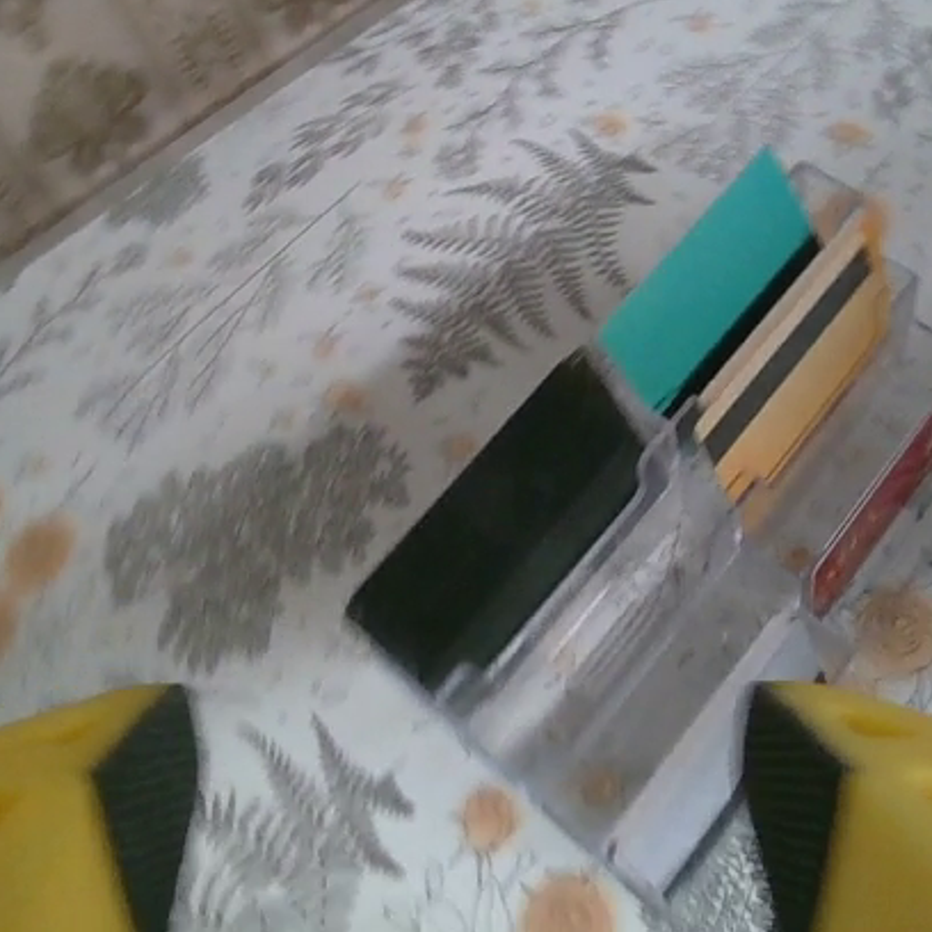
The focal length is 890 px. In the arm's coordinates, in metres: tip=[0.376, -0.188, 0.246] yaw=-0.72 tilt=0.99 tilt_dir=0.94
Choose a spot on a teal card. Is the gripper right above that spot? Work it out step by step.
Teal card: pixel (706, 272)
Where the gripper would land: (574, 854)
Offset right in the image ≈ 0.056 m
Offset up in the image ≈ 0.147 m
Image right, in the arm's axes = (cos(yaw), sin(yaw)) = (cos(-0.72), sin(-0.72)) = (0.752, -0.659)
Image up, in the arm's axes = (-sin(yaw), cos(yaw)) = (0.659, 0.752)
Move = offset right × image right + offset up × image up = 0.056 × (0.752, -0.659) + 0.147 × (0.659, 0.752) = (0.139, 0.074) m
Target = tip + move = (0.376, -0.188) + (0.139, 0.074) = (0.515, -0.114) m
Distance to move = √(0.139² + 0.074²) = 0.157 m
Lined up (within 0.02 m)? 0.157 ≥ 0.02, so no
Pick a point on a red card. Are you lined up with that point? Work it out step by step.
Red card: pixel (889, 501)
Where the gripper would land: (574, 854)
Offset right in the image ≈ 0.115 m
Offset up in the image ≈ 0.101 m
Image right, in the arm's axes = (cos(yaw), sin(yaw)) = (cos(-0.72), sin(-0.72)) = (0.752, -0.659)
Image up, in the arm's axes = (-sin(yaw), cos(yaw)) = (0.659, 0.752)
Move = offset right × image right + offset up × image up = 0.115 × (0.752, -0.659) + 0.101 × (0.659, 0.752) = (0.153, 0.000) m
Target = tip + move = (0.376, -0.188) + (0.153, 0.000) = (0.529, -0.188) m
Distance to move = √(0.153² + 0.000²) = 0.153 m
Lined up (within 0.02 m)? 0.153 ≥ 0.02, so no
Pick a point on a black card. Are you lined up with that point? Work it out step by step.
Black card: pixel (501, 512)
Where the gripper would land: (574, 854)
Offset right in the image ≈ -0.007 m
Offset up in the image ≈ 0.073 m
Image right, in the arm's axes = (cos(yaw), sin(yaw)) = (cos(-0.72), sin(-0.72)) = (0.752, -0.659)
Image up, in the arm's axes = (-sin(yaw), cos(yaw)) = (0.659, 0.752)
Move = offset right × image right + offset up × image up = -0.007 × (0.752, -0.659) + 0.073 × (0.659, 0.752) = (0.043, 0.060) m
Target = tip + move = (0.376, -0.188) + (0.043, 0.060) = (0.419, -0.128) m
Distance to move = √(0.043² + 0.060²) = 0.074 m
Lined up (within 0.02 m)? 0.074 ≥ 0.02, so no
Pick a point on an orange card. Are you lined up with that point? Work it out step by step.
Orange card: pixel (809, 364)
Where the gripper would land: (574, 854)
Offset right in the image ≈ 0.086 m
Offset up in the image ≈ 0.128 m
Image right, in the arm's axes = (cos(yaw), sin(yaw)) = (cos(-0.72), sin(-0.72)) = (0.752, -0.659)
Image up, in the arm's axes = (-sin(yaw), cos(yaw)) = (0.659, 0.752)
Move = offset right × image right + offset up × image up = 0.086 × (0.752, -0.659) + 0.128 × (0.659, 0.752) = (0.149, 0.040) m
Target = tip + move = (0.376, -0.188) + (0.149, 0.040) = (0.525, -0.148) m
Distance to move = √(0.149² + 0.040²) = 0.154 m
Lined up (within 0.02 m)? 0.154 ≥ 0.02, so no
